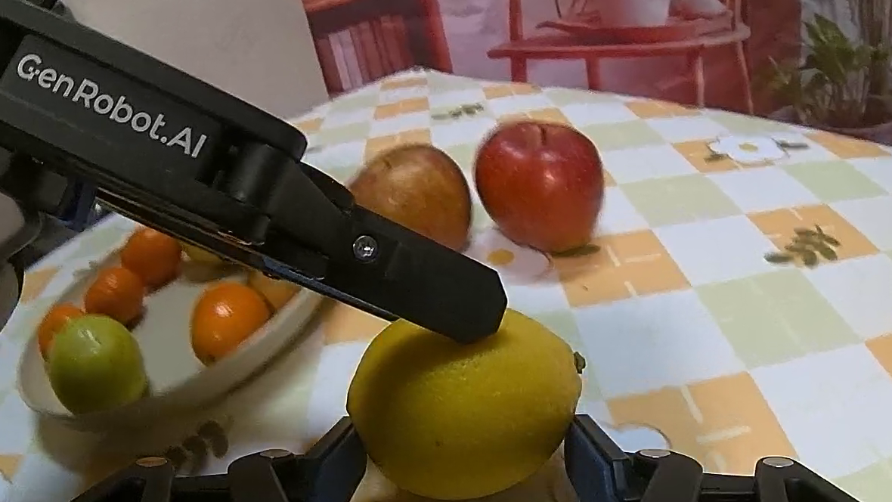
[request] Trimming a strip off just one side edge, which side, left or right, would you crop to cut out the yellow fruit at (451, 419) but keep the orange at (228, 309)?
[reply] right
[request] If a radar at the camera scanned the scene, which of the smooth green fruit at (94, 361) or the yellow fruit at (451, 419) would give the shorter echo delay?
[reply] the yellow fruit
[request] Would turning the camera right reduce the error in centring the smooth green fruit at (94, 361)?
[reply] no
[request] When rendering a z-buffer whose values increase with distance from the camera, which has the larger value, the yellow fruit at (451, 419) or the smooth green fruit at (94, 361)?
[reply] the smooth green fruit
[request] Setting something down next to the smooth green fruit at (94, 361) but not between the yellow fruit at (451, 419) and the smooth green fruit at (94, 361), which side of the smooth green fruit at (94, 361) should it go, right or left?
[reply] left
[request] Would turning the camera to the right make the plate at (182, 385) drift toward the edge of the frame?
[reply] yes
